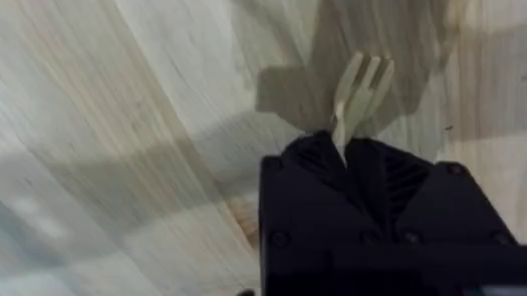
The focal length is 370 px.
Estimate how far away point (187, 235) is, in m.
0.258
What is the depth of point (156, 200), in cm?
23.7
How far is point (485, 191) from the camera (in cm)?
23.6
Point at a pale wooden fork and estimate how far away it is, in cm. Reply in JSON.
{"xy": [362, 92], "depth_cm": 18.0}
